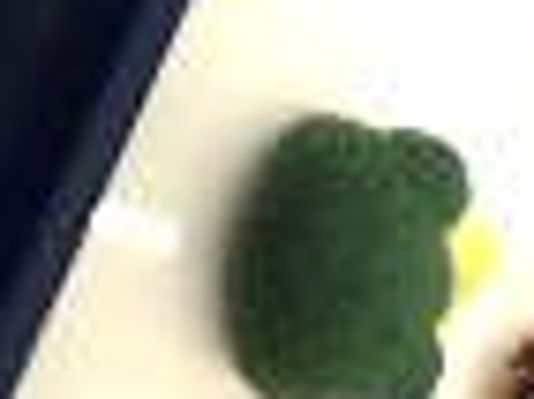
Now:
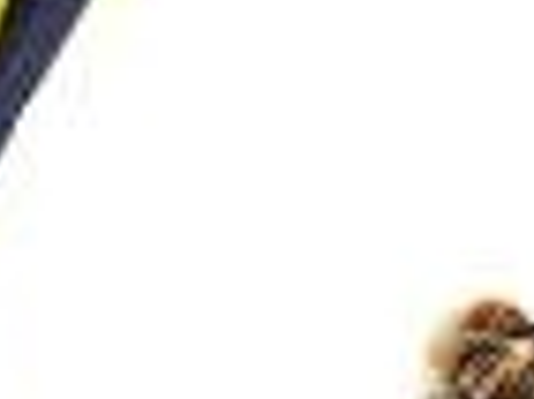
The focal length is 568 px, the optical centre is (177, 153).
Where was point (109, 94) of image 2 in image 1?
[154, 194]
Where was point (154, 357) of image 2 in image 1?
out of view
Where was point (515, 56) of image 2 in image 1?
[530, 97]
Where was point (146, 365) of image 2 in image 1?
out of view
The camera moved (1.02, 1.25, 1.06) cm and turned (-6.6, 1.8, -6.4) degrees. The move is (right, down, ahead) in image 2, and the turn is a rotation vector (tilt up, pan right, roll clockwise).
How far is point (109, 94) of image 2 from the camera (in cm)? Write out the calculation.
In image 1: (154, 194)
Lens distortion: small
Corrected for the turn = (154, 194) rotated by (6.6, -1.8, 6.4) degrees = (135, 125)
Disparity in y = 125 − 94 = 31 px
Pixels from centre = 125 − 153 = -28 px
Depth = (focal length × move down − pixels from centre × move ahead) / disparity = (568 × 1.25 − (-28) × 1.06) / 31 = (710 − (-29.68)) / 31 = 739.68 / 31 = 23.9 cm
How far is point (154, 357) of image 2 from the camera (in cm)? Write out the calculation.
In image 1: out of view, so can't triangulate
Depth ≈ 26.3 cm
